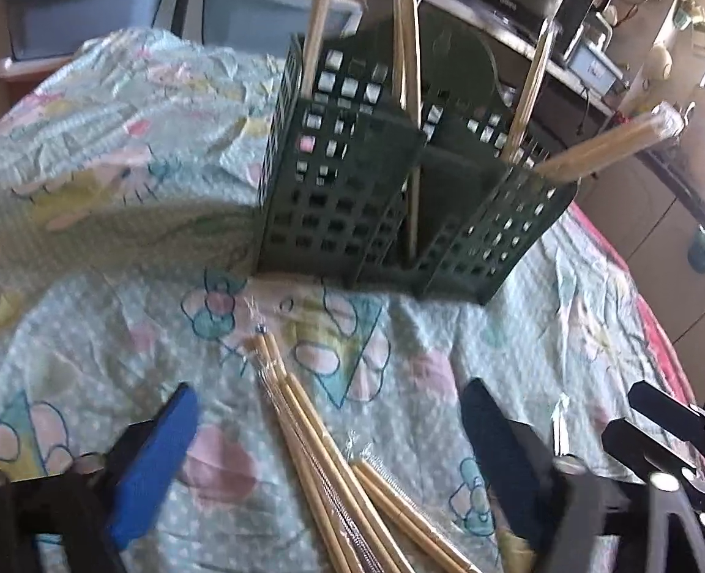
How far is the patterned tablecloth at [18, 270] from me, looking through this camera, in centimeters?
approximately 14.2 cm
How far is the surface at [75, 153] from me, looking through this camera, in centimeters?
approximately 21.5 cm
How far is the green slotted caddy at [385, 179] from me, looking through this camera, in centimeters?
approximately 17.7 cm
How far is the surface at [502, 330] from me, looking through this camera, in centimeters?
approximately 25.2 cm
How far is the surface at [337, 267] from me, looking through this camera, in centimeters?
approximately 21.7 cm
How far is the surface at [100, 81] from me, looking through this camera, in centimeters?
approximately 30.4 cm
